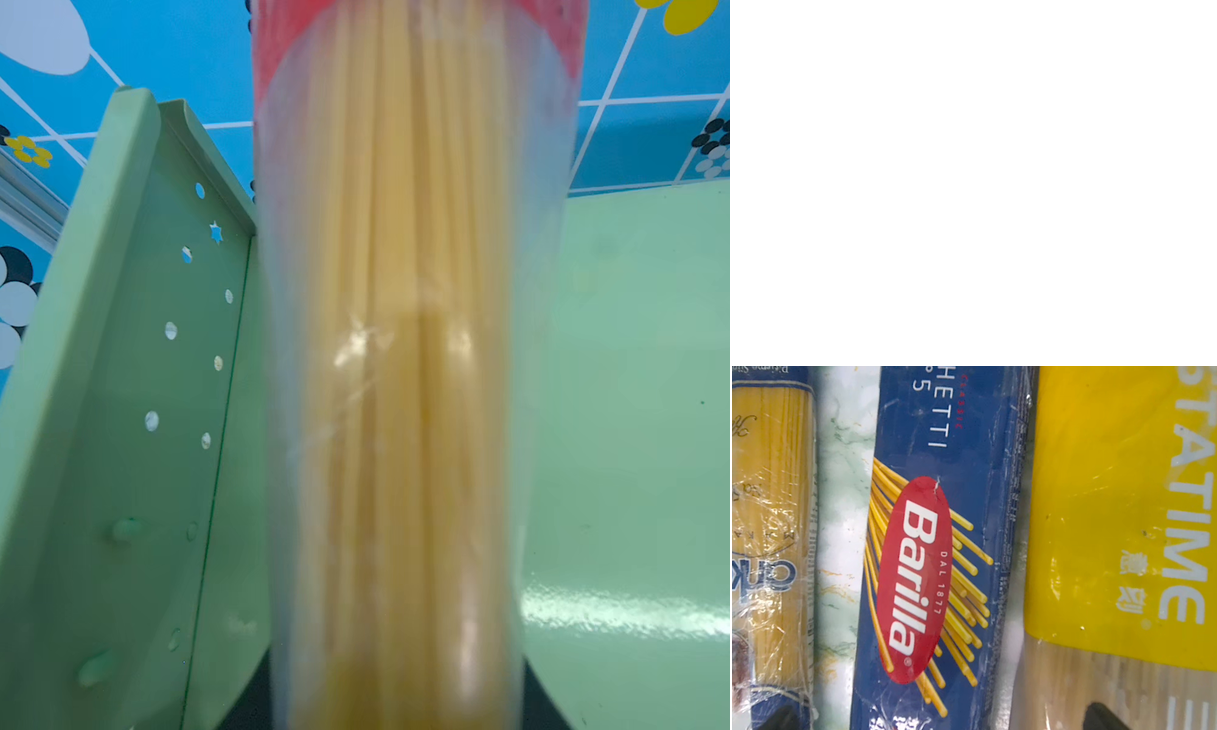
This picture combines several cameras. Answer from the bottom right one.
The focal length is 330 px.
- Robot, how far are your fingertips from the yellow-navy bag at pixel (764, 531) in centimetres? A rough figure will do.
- 14 centimeters
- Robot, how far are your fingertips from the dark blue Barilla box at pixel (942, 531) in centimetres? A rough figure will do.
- 7 centimeters
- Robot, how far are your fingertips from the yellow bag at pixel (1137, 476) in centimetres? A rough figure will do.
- 11 centimeters
